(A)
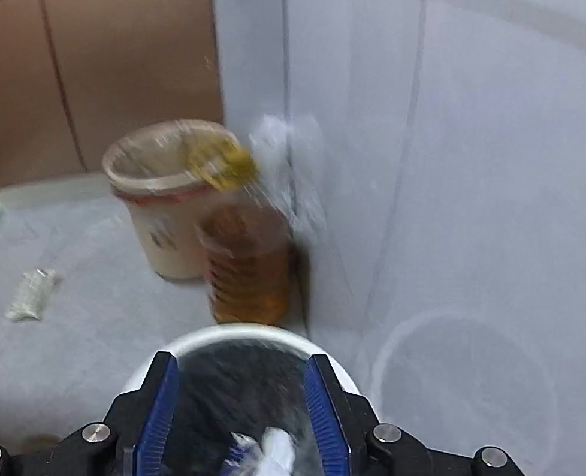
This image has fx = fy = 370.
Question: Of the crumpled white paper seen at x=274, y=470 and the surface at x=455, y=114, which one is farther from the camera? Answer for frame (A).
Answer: The crumpled white paper seen at x=274, y=470.

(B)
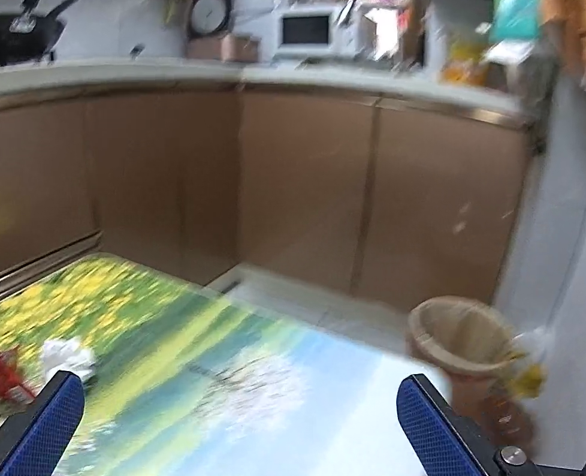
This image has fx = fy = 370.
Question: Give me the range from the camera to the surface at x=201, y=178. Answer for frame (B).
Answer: Approximately 1074 millimeters.

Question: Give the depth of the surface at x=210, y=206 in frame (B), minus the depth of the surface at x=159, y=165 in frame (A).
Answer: 361 millimeters.

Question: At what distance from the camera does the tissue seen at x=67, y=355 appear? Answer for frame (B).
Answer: Approximately 308 millimeters.

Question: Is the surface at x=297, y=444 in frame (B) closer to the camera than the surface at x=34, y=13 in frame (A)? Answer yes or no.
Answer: Yes.

